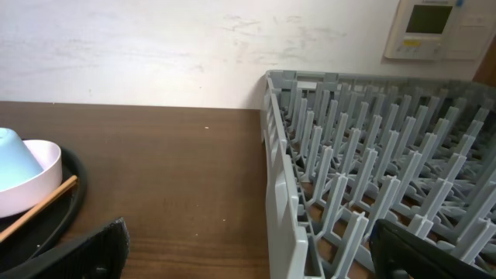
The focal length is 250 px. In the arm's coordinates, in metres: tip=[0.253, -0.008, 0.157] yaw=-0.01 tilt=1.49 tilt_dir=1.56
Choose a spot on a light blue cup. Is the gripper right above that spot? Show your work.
Light blue cup: at (21, 167)
Spot straight below the gripper: below the picture
Error right in the picture ~ -0.273 m
Error up in the picture ~ 0.181 m
Picture right, in the arm's axes = (cos(yaw), sin(yaw)) = (cos(-0.01), sin(-0.01)) = (1.000, -0.010)
Picture up, in the arm's axes = (-sin(yaw), cos(yaw)) = (0.010, 1.000)
Move = error right * picture right + error up * picture up = -0.273 * (1.000, -0.010) + 0.181 * (0.010, 1.000) = (-0.271, 0.184) m
Goal = tip + move = (0.253, -0.008) + (-0.271, 0.184) = (-0.018, 0.176) m
Length of the move = sqrt((-0.271)**2 + 0.184**2) = 0.328 m
Lined up (within 0.02 m)? 0.328 >= 0.02, so no
